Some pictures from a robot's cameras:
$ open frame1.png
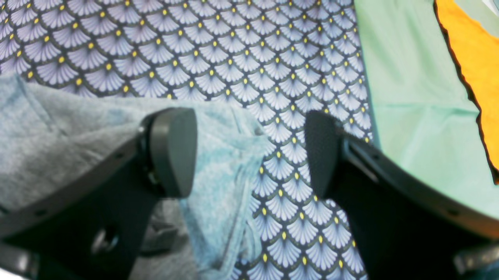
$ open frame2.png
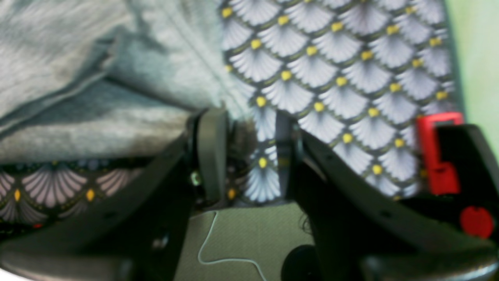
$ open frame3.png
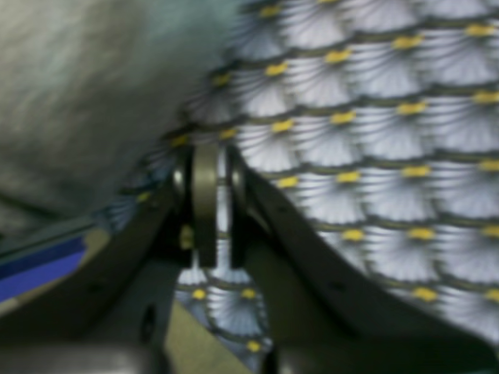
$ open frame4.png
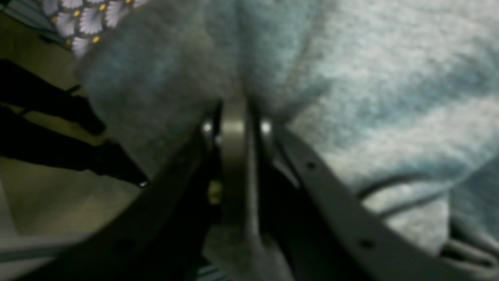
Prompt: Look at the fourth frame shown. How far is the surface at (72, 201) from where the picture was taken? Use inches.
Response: Roughly 47.5 inches from the viewpoint.

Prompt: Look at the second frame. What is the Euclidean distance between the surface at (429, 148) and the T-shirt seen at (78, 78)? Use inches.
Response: I get 8.6 inches.

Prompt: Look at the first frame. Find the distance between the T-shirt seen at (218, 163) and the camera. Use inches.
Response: Approximately 7.2 inches.

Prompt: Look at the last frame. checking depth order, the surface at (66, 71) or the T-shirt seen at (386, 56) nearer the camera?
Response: The T-shirt seen at (386, 56) is the nearer one.

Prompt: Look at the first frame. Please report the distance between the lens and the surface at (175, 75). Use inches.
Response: About 8.6 inches from the camera.

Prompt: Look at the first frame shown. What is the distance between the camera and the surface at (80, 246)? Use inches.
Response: Maybe 2.2 inches.

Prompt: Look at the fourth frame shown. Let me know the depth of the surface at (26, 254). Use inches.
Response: Approximately 7.0 inches.

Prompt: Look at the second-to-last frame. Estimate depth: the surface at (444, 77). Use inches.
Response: Its depth is about 5.2 inches.

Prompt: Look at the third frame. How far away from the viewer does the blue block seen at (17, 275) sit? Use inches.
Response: About 10.4 inches from the camera.

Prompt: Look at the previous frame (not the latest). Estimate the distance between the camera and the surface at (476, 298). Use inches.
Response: I'd estimate 5.4 inches.

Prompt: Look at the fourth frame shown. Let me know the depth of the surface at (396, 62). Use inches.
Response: Around 4.2 inches.

